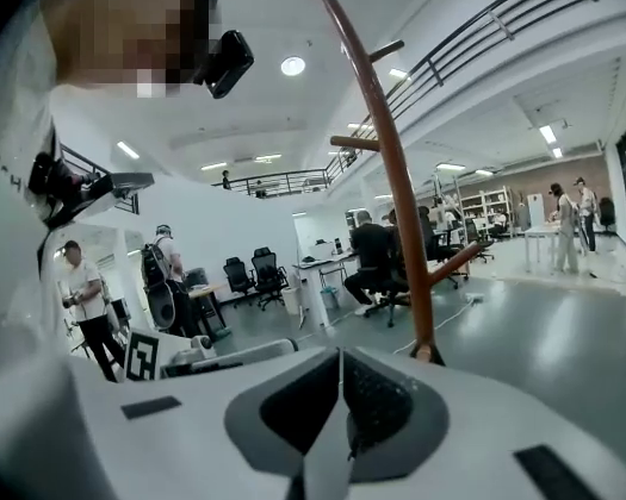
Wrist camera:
Prompt: Where along the depth axis is pixel (230, 272), counting from the camera?
Response: I'd estimate 3.86 m.

Prompt: Depth reading at pixel (360, 285)?
Response: Roughly 2.02 m from the viewpoint.

Prompt: What is the distance between the camera and pixel (315, 91)?
Response: 3.73 m, roughly.

Prompt: What's the camera depth reading for pixel (277, 185)?
Response: I'd estimate 5.90 m.

Prompt: Compared with pixel (185, 261), is pixel (217, 230) closer to the camera? (Y/N)
Response: N

Prompt: Give me the range from the camera to pixel (199, 227).
Response: 3.80 m or so.

Prompt: what's the real distance pixel (199, 227) to pixel (315, 91)
Response: That's roughly 4.30 m.

